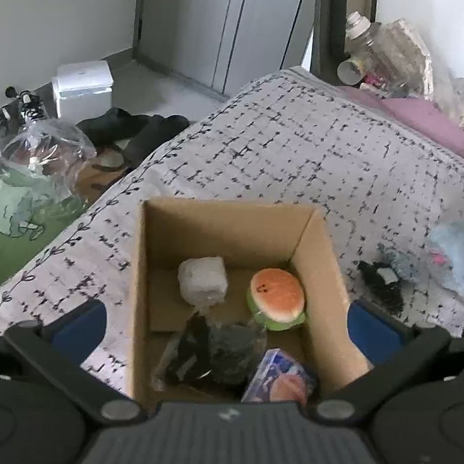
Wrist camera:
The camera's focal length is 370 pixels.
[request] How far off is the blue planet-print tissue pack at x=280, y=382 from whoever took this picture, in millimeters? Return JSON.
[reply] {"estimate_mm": 258}
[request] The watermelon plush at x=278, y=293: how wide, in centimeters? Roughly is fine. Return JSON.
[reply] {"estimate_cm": 5}
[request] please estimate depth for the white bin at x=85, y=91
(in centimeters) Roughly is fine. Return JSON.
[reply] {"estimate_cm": 112}
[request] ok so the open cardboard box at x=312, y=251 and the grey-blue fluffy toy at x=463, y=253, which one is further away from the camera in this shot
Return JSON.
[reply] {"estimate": "grey-blue fluffy toy"}
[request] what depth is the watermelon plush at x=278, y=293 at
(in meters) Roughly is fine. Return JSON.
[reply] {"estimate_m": 0.32}
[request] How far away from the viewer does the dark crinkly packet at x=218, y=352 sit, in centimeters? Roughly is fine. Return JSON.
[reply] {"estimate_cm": 28}
